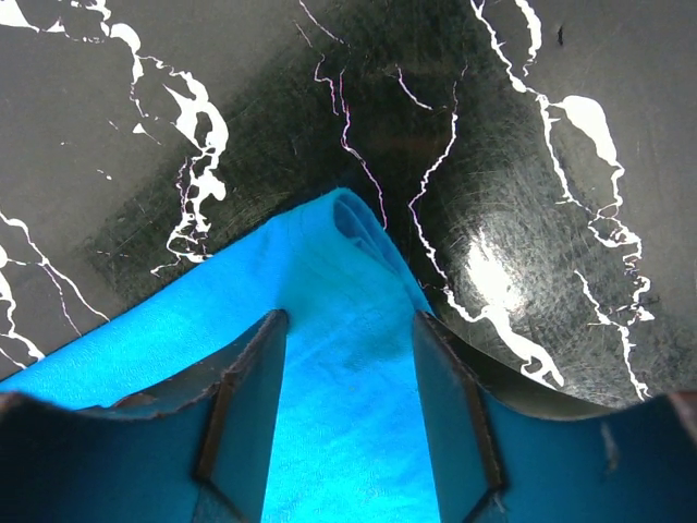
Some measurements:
The Euclidean distance from the gripper fingertips to the turquoise cloth at (350,457) is 7.4 cm.
